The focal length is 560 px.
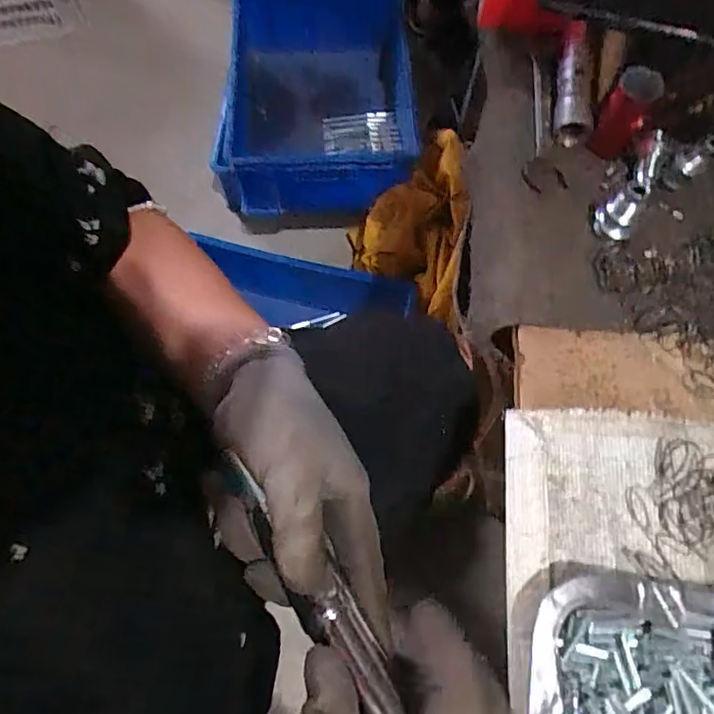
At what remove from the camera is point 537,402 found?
14.28 inches

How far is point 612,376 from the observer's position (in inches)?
14.89

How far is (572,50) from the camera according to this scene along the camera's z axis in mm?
429

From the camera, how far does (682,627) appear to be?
1.000ft

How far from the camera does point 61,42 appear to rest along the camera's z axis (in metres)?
1.295

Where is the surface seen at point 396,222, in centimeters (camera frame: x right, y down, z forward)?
(6.3, -21.4, 89.5)

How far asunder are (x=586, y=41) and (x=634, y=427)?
0.285m

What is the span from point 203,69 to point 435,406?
1.177 m

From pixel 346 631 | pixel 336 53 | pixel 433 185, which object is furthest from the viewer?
pixel 336 53

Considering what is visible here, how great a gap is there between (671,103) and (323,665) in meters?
0.442

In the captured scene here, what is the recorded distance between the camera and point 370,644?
268 millimetres

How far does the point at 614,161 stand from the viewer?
1.455 ft

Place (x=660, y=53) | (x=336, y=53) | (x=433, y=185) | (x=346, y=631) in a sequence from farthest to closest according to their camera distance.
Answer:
(x=336, y=53) > (x=433, y=185) > (x=660, y=53) > (x=346, y=631)

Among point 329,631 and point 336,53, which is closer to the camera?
point 329,631

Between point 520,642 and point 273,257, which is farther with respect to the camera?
point 273,257

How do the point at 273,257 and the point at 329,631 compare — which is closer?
the point at 329,631

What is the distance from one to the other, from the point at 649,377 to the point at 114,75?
1400mm

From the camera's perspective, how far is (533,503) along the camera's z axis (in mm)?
335

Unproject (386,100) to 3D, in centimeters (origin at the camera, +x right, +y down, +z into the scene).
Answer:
(5.6, -48.6, 105.8)

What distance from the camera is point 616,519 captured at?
34.0 cm

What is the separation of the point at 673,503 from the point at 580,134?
273 mm

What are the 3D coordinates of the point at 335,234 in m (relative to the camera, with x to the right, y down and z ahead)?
(-0.041, -0.233, 1.066)

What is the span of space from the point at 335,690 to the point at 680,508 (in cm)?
22.6
